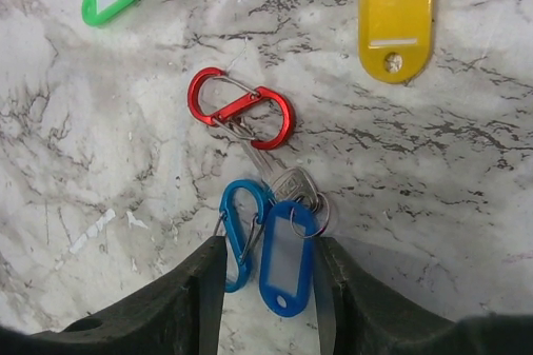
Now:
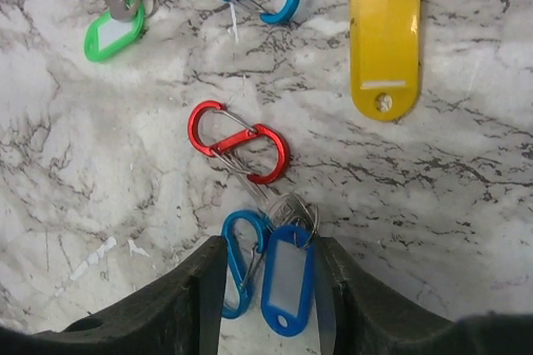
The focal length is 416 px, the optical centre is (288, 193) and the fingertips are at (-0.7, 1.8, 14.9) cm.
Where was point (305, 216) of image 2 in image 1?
[310, 193]
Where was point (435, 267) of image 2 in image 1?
[444, 238]
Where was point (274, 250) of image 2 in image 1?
[273, 226]
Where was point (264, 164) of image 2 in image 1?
[266, 131]
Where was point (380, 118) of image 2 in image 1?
[389, 80]
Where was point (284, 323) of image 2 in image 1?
[283, 304]
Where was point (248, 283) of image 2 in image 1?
[247, 256]
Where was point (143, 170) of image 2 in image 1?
[142, 139]
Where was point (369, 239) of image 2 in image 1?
[374, 210]
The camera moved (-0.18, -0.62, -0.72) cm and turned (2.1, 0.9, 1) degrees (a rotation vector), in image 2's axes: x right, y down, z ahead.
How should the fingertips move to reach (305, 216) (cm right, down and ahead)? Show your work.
Match in image 1: (310, 193)
Lens distortion: small
Corrected for the turn = (310, 193) rotated by (-2.1, -0.9, -1) degrees = (304, 208)
Disparity in y = 208 - 216 = -8 px, too small to triangulate
Depth: about 16.1 cm
Right of the camera = (x - centre x) * depth / focal length = (305 - 288) * 16.1 / 416 = 0.7 cm
Down from the camera = (y - centre y) * depth / focal length = (216 - 193) * 16.1 / 416 = 0.9 cm
Offset = (right, down, depth) - fingertips = (0.7, 0.9, 16.1) - (-0.7, 1.8, 14.9) = (1.4, -0.9, 1.2) cm
Between the fingers? maybe
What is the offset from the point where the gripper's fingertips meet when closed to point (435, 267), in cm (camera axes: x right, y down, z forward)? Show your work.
Match in image 1: (444, 238)
Lens distortion: small
Corrected for the turn = (444, 238) rotated by (-2.1, -0.9, -1) degrees = (438, 251)
Disparity in y = 251 - 267 = -16 px
Pixels from centre = 251 - 193 = 58 px
Depth = (focal length * move down - pixels from centre * move ahead) / disparity = (416 * (-0.62) - 58 * (-0.72)) / (-16) = (-257.92 - (-41.76)) / (-16) = -216.16 / (-16) = 13.5 cm
Right of the camera = (x - centre x) * depth / focal length = (435 - 288) * 13.5 / 416 = 4.8 cm
Down from the camera = (y - centre y) * depth / focal length = (267 - 193) * 13.5 / 416 = 2.4 cm
Offset = (right, down, depth) - fingertips = (4.8, 2.4, 13.5) - (-0.7, 1.8, 14.9) = (5.5, 0.6, -1.4) cm
Between the fingers? no
